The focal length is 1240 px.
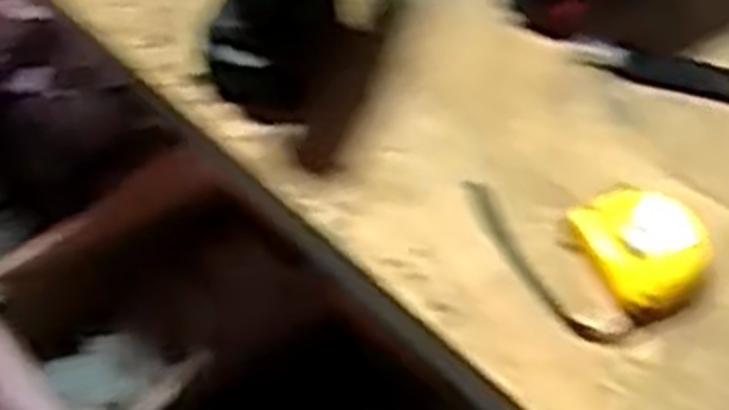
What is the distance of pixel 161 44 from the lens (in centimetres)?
83.6

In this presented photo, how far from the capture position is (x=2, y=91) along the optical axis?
4.973 ft

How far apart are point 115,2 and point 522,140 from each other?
30.0 cm

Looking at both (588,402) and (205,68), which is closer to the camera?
(588,402)

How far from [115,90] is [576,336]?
3.107 feet

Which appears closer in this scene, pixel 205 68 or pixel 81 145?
pixel 205 68

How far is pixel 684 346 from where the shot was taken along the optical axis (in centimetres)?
69.0

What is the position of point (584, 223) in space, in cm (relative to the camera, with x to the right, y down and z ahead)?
(12.7, 1.1, 70.9)

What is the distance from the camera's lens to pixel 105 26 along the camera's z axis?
33.38 inches

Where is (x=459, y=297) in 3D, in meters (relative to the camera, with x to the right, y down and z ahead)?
(0.055, 0.053, 0.711)

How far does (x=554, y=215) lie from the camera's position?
0.738m

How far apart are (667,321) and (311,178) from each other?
0.761 ft

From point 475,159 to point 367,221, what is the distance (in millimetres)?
80

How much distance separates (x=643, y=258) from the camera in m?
0.691

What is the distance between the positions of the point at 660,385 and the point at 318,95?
0.279 metres

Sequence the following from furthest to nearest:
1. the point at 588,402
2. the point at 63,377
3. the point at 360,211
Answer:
1. the point at 63,377
2. the point at 360,211
3. the point at 588,402

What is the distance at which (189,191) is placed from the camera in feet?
4.243

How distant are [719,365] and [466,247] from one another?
0.159 m

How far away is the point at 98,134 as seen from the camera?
1.495 m

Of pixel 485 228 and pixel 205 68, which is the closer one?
pixel 485 228

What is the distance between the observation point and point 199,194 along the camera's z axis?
129.2cm

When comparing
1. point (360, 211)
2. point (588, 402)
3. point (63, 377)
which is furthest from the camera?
point (63, 377)

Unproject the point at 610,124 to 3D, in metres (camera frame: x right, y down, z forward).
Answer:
(0.157, -0.052, 0.781)
